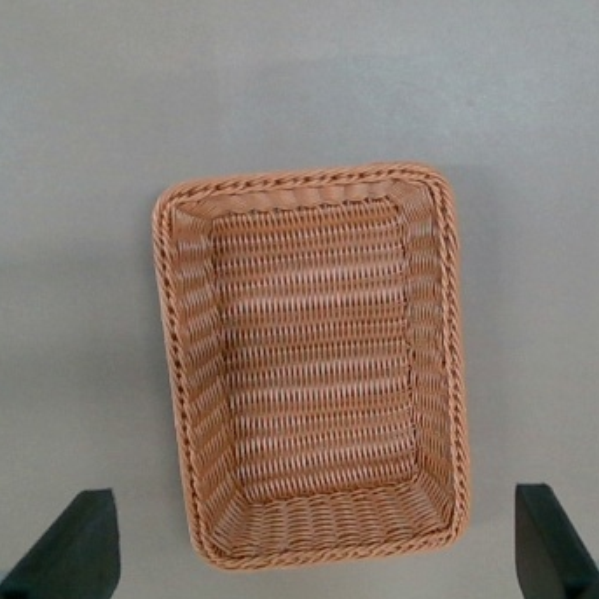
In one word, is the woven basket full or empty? Empty
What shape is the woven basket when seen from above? The basket is rectangular with rounded corners.
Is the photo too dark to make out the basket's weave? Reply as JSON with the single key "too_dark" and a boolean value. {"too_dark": false}
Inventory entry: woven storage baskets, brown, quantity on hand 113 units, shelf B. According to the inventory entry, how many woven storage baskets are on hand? There are 113 units on hand.
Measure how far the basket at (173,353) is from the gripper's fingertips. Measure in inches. 16.0 in
